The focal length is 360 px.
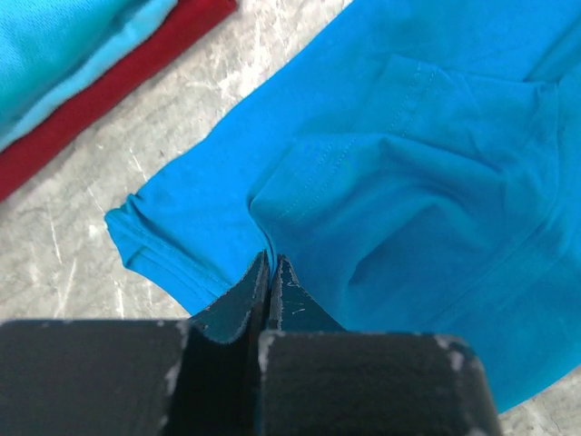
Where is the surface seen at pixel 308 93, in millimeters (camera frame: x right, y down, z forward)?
(10, -66, 184)

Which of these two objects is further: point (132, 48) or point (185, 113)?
point (185, 113)

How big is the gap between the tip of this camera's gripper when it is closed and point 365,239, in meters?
0.054

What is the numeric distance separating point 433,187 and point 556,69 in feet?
0.233

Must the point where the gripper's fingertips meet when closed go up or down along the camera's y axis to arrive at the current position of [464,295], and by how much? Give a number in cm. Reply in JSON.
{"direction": "down", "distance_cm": 2.0}

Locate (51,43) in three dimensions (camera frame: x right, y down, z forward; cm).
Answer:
(-10.4, -7.7, 15.4)

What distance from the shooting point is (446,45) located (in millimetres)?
164

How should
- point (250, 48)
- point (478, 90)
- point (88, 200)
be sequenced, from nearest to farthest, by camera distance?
point (478, 90) → point (250, 48) → point (88, 200)

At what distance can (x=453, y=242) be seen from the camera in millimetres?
173

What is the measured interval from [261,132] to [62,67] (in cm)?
10.0

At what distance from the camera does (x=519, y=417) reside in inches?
7.53

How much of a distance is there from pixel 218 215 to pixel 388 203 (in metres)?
0.095

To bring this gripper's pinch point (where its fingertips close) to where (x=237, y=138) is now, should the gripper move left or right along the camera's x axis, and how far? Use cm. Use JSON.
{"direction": "left", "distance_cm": 2.3}

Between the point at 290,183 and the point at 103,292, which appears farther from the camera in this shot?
the point at 103,292

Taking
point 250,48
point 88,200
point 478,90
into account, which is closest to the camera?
point 478,90

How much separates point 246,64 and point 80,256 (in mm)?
175

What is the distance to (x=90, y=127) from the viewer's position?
23.0cm

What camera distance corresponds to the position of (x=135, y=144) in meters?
0.224

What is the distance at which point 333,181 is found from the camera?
17.9 centimetres

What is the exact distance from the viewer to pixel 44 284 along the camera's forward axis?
0.262 meters

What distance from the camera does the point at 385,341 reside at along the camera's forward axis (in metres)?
0.032

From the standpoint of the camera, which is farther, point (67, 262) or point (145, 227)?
point (67, 262)

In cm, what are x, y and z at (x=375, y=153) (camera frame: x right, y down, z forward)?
(4.2, -3.3, 17.3)

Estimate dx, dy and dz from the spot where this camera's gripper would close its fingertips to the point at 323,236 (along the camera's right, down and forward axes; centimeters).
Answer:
(2.4, -0.9, 3.5)

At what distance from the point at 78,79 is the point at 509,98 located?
210mm

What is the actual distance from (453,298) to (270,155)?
4.73 inches

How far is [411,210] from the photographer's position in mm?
173
